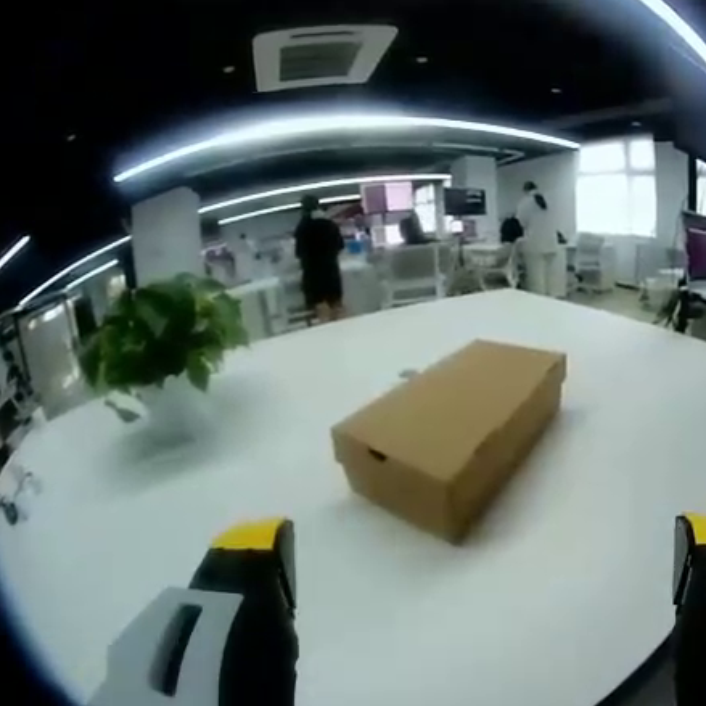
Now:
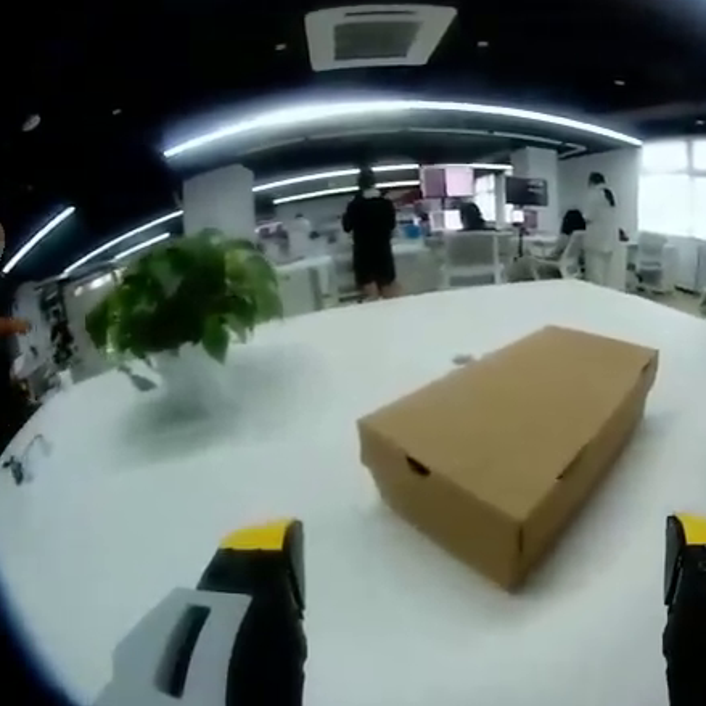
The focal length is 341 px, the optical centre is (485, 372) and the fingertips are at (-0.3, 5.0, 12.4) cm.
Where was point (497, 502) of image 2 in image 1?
[433, 472]
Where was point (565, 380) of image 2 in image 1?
[484, 384]
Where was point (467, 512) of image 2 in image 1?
[414, 483]
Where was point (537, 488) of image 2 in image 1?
[460, 459]
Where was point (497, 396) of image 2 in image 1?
[433, 401]
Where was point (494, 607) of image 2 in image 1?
[443, 558]
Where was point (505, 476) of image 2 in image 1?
[440, 453]
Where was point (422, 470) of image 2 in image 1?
[380, 457]
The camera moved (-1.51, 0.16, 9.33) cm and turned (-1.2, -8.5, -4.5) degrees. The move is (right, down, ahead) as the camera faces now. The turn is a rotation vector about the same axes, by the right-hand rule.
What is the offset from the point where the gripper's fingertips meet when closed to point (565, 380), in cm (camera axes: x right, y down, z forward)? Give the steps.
In image 1: (484, 384)
Lens distortion: small
With the camera's turn undone = (484, 384) rotated by (1.2, 8.5, 4.5) degrees = (534, 379)
Disparity in x = 534 − 565 = -31 px
Pixels from centre = 534 − 485 = 49 px
Depth = (focal length × move right − pixels from centre × move ahead) / disparity = (341 × (-1.51) − 49 × 9.33) / (-31) = (-514.91 − 457.17) / (-31) = -972.08 / (-31) = 31.4 cm
Right of the camera = (x − centre x) × depth / focal length = (565 − 485) × 31.4 / 341 = 7.4 cm
Down from the camera = (y − centre y) × depth / focal length = (380 − 372) × 31.4 / 341 = 0.7 cm
Offset = (right, down, depth) − fingertips = (7.4, 0.7, 31.4) − (-0.3, 5.0, 12.4) = (7.7, -4.3, 19.0) cm
Would the fingertips close on that exact spot? no
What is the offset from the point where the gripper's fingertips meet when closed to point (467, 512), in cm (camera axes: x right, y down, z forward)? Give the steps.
In image 1: (414, 483)
Lens distortion: small
With the camera's turn undone = (414, 483) rotated by (1.2, 8.5, 4.5) degrees = (458, 469)
Disparity in y = 469 − 512 = -43 px
Pixels from centre = 469 − 372 = 97 px
Depth = (focal length × move down − pixels from centre × move ahead) / disparity = (341 × 0.16 − 97 × 9.33) / (-43) = (54.56 − 905.01) / (-43) = -850.45 / (-43) = 19.8 cm
Right of the camera ≈ -1.2 cm
Down from the camera ≈ 8.6 cm
Offset = (right, down, depth) − fingertips = (-1.2, 8.6, 19.8) − (-0.3, 5.0, 12.4) = (-0.9, 3.6, 7.4) cm
Would the fingertips close on that exact spot? no
